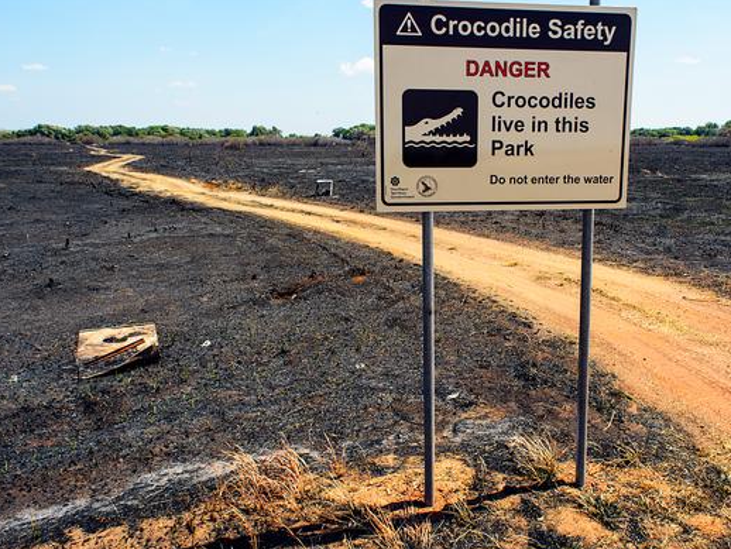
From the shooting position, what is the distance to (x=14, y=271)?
12.2m

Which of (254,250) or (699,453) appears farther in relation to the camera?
(254,250)

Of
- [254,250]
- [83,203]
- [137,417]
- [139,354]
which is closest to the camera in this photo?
[137,417]

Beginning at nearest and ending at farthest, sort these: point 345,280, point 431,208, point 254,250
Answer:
point 431,208 → point 345,280 → point 254,250

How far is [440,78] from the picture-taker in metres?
3.18

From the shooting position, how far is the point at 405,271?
11160mm

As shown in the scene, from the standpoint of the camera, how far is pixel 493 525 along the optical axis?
3645 mm

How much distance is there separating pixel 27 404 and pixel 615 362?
6.41m

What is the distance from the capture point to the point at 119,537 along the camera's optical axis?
3798 mm

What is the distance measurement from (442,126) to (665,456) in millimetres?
3132

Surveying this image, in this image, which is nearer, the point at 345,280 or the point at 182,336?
the point at 182,336

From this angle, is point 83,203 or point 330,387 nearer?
point 330,387

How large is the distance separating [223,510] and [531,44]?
3569mm

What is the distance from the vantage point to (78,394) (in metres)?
6.41

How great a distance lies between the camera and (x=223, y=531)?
12.3ft

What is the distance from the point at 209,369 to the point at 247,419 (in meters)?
1.63

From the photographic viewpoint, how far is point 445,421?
5.22 metres

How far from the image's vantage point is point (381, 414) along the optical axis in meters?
5.40

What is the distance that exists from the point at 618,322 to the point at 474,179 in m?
5.30

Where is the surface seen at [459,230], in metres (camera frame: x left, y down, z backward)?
(-2.62, -1.23, -15.89)

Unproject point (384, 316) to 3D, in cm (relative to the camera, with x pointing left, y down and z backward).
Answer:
(-28, 62, -849)

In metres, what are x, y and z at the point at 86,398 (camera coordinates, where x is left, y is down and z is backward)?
(2.98, 1.32, -6.27)

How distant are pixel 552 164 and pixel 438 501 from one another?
2.35 meters
